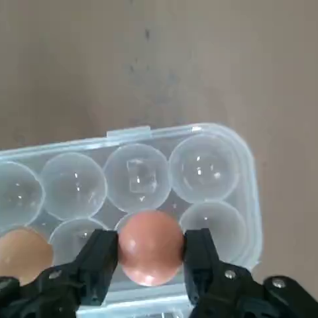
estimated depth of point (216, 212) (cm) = 18.8
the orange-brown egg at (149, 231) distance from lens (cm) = 12.8
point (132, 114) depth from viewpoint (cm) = 21.1
